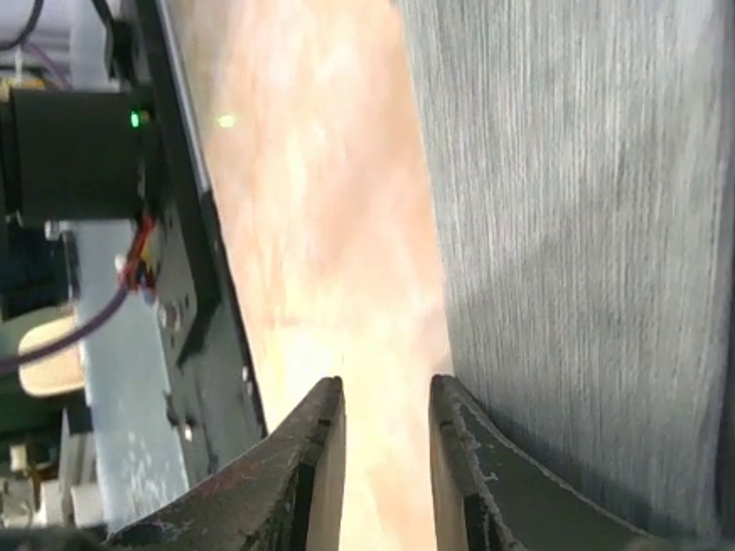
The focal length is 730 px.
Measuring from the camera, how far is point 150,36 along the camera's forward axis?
0.354m

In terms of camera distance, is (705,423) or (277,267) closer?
(705,423)

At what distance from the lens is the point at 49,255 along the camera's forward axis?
262.5cm

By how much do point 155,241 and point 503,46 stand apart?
25.8cm

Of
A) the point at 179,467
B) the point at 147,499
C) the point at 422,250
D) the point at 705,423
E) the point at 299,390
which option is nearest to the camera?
the point at 705,423

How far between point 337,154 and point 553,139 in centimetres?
7.7

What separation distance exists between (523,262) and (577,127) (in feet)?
0.087

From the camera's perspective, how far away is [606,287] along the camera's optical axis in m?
0.116

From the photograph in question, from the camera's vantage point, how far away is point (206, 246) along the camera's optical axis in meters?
0.308

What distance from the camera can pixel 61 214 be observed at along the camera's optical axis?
337 mm

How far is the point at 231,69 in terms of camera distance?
0.878ft

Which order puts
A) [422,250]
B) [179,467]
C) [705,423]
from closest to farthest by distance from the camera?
[705,423], [422,250], [179,467]

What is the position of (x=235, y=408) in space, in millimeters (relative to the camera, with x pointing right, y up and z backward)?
(-53, -53, -293)

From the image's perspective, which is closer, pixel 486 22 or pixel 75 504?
pixel 486 22

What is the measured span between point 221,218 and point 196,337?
0.059m

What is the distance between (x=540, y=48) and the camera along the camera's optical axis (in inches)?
4.99

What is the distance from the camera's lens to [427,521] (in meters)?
0.163

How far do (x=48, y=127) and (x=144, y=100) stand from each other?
44 mm

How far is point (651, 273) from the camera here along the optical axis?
0.107 metres

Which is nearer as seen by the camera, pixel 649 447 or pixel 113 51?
pixel 649 447

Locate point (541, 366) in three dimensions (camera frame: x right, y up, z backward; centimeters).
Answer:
(3.1, -1.6, -13.0)

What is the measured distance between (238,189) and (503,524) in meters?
0.212

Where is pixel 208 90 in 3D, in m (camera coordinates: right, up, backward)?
(-0.063, 0.074, -0.297)
